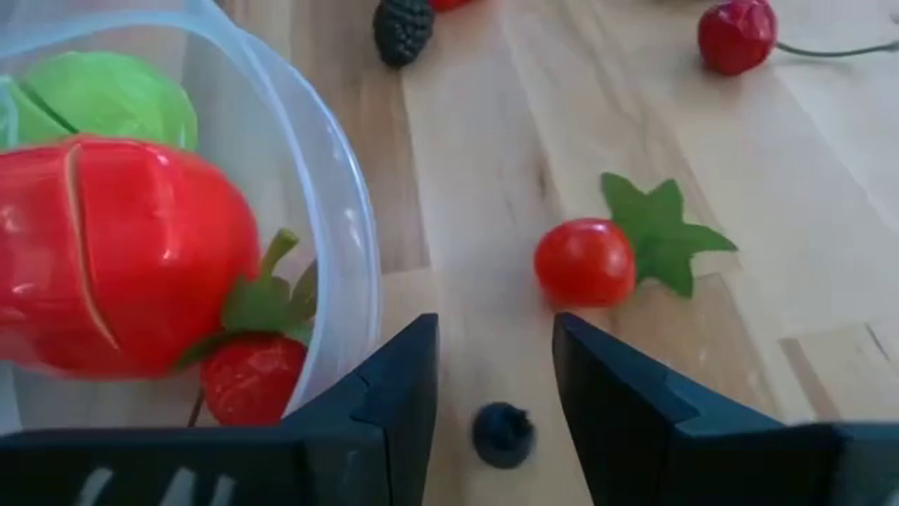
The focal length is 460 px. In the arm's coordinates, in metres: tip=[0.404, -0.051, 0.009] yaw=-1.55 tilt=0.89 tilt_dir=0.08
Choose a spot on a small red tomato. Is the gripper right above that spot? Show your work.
Small red tomato: pixel (586, 263)
Where the gripper would land: (503, 352)
Error right in the picture ≈ 0.021 m
Error up in the picture ≈ 0.018 m
Picture right, in the arm's axes = (cos(yaw), sin(yaw)) = (cos(-1.55), sin(-1.55)) = (0.021, -1.000)
Picture up, in the arm's axes = (-sin(yaw), cos(yaw)) = (1.000, 0.021)
Move = error right × picture right + error up × picture up = 0.021 × (0.021, -1.000) + 0.018 × (1.000, 0.021) = (0.018, -0.021) m
New position = tip + move = (0.404, -0.051) + (0.018, -0.021) = (0.422, -0.072) m
Length of the move = √(0.018² + (-0.021)²) = 0.028 m
Lined up (within 0.02 m)? 0.028 ≥ 0.02, so no
